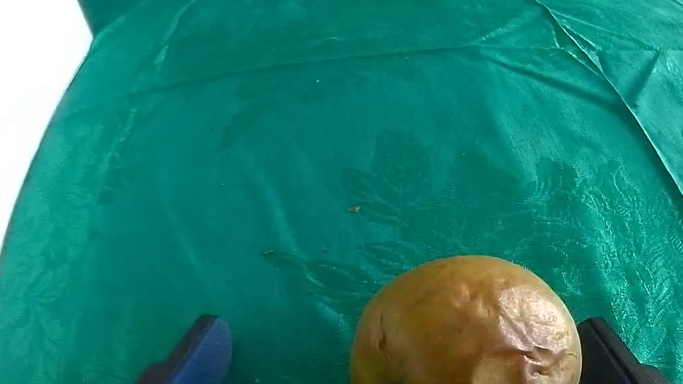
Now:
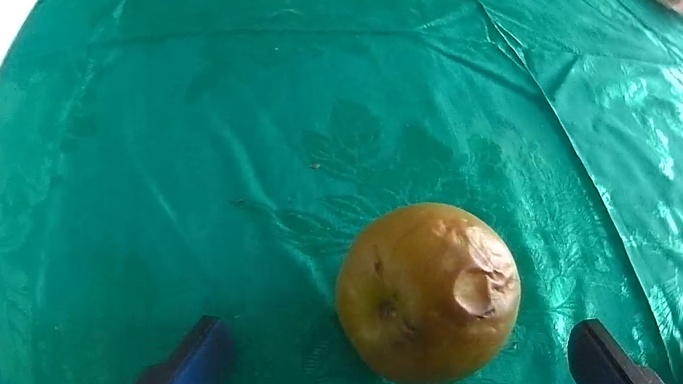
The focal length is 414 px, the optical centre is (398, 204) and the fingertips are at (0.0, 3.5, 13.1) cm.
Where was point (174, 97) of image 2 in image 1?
[210, 142]
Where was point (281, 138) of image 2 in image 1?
[318, 179]
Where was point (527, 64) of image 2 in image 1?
[602, 68]
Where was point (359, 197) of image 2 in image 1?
[403, 243]
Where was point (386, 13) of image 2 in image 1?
[439, 29]
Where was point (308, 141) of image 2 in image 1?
[348, 180]
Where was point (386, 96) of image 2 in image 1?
[438, 121]
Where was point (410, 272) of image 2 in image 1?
[419, 354]
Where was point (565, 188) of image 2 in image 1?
[654, 212]
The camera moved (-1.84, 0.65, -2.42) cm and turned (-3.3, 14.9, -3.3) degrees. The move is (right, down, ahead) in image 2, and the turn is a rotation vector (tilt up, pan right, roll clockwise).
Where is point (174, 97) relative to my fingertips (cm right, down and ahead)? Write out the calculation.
Match in image 1: (210, 142)
Lens distortion: too large to triangulate
Estimated depth ≈ 15.7 cm
Right of the camera ≈ -9.7 cm
Down from the camera ≈ -4.7 cm
Offset = (right, down, depth) - fingertips = (-9.7, -4.7, 15.7) - (0.0, 3.5, 13.1) = (-9.7, -8.2, 2.6) cm
Between the fingers? no
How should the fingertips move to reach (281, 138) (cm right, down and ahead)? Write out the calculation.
Match in image 1: (318, 179)
Lens distortion: small
Corrected for the turn = (318, 179) rotated by (3.3, -14.9, 3.3) degrees = (199, 143)
Disparity in x = 199 - 281 = -82 px
Pixels from centre = 199 - 398 = -199 px
Depth = (focal length · move right - pixels from centre · move ahead) / disparity = (414 · (-1.84) - (-199) · (-2.42)) / (-82) = (-761.76 - 481.58) / (-82) = -1243.34 / (-82) = 15.2 cm
Right of the camera ≈ -4.4 cm
Down from the camera ≈ -2.5 cm
Offset = (right, down, depth) - fingertips = (-4.4, -2.5, 15.2) - (0.0, 3.5, 13.1) = (-4.4, -6.0, 2.1) cm
Between the fingers? no
